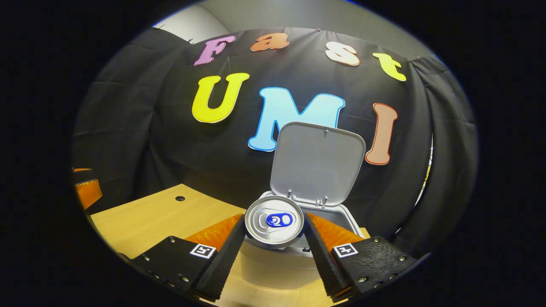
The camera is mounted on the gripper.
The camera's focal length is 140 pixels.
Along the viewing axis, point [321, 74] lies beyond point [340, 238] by 0.367 m.
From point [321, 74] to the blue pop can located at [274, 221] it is 0.611 m.
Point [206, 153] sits 0.590 m from the camera.
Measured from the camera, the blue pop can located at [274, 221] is 0.121 m away.
